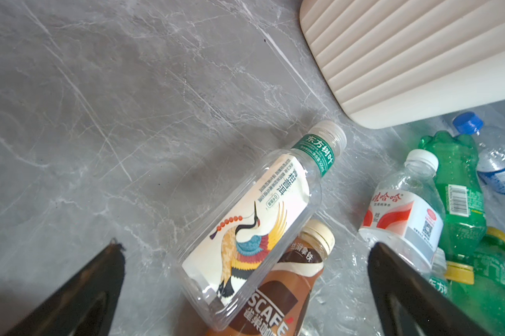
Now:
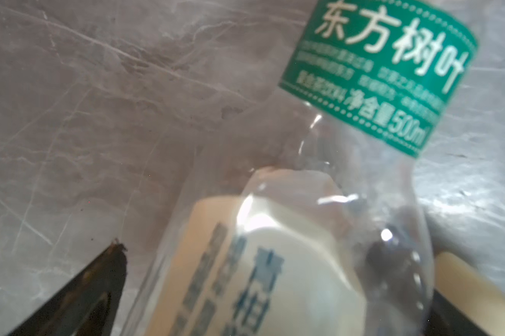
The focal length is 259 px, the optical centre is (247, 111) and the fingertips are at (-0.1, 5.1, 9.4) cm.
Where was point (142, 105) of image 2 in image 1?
[212, 130]
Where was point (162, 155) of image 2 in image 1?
[213, 154]
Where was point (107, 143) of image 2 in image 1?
[190, 140]
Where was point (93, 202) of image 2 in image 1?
[169, 164]
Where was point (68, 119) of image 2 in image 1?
[176, 123]
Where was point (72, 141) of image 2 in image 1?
[173, 133]
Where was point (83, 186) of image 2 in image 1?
[167, 155]
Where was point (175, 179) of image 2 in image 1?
[215, 166]
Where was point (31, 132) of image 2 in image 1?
[152, 121]
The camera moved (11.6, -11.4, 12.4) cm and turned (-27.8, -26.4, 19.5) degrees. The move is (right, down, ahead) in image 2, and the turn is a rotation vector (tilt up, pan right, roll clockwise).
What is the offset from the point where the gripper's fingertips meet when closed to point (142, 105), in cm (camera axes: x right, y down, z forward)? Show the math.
In image 1: (212, 130)
Lens distortion: small
Without the rotation = (212, 130) rotated by (27.8, 26.4, -19.5) degrees = (322, -15)
Parallax in x = 322 − 142 = 180 px
Pixels from centre = 322 − 247 = 75 px
Depth = (focal length × move right − pixels from centre × move ahead) / parallax = (259 × 11.6 − 75 × 12.4) / 180 = (3004.4 − 930) / 180 = 2074.4 / 180 = 11.5 cm
Right of the camera = (x − centre x) × depth / focal length = (142 − 247) × 11.5 / 259 = -4.7 cm
Down from the camera = (y − centre y) × depth / focal length = (105 − 111) × 11.5 / 259 = -0.3 cm
From the fingertips = (right, down, depth) − fingertips = (-4.7, -0.3, 11.5) − (-0.1, 5.1, 9.4) = (-4.6, -5.4, 2.1) cm
Between the fingers? no
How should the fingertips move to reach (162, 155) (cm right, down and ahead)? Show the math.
In image 1: (213, 154)
Lens distortion: small
Without the rotation = (213, 154) rotated by (27.8, 26.4, -19.5) degrees = (332, 11)
Parallax in x = 332 − 162 = 170 px
Pixels from centre = 332 − 247 = 85 px
Depth = (focal length × move right − pixels from centre × move ahead) / parallax = (259 × 11.6 − 85 × 12.4) / 170 = (3004.4 − 1054) / 170 = 1950.4 / 170 = 11.5 cm
Right of the camera ≈ -3.8 cm
Down from the camera ≈ 1.8 cm
From the fingertips = (right, down, depth) − fingertips = (-3.8, 1.8, 11.5) − (-0.1, 5.1, 9.4) = (-3.7, -3.3, 2.1) cm
Between the fingers? no
